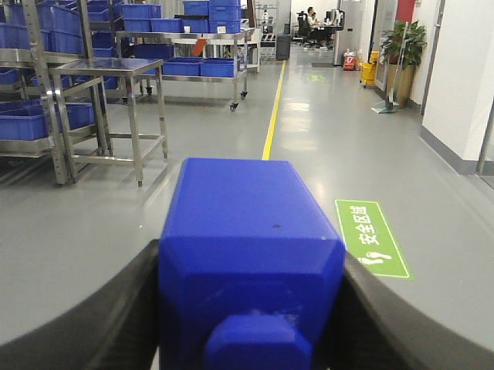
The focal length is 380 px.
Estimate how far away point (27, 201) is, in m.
2.371
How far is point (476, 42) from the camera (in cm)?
271.3
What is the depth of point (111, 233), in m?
2.034
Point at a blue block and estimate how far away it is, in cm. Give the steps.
Location: (251, 232)
Endpoints: (158, 264), (343, 264)
Apparent size = 343 - 158 = 185 px
True size ≈ 4.4 cm
Distance from the camera = focal length × true size / apparent size = 380 × 4.4 / 185 = 9.0 cm
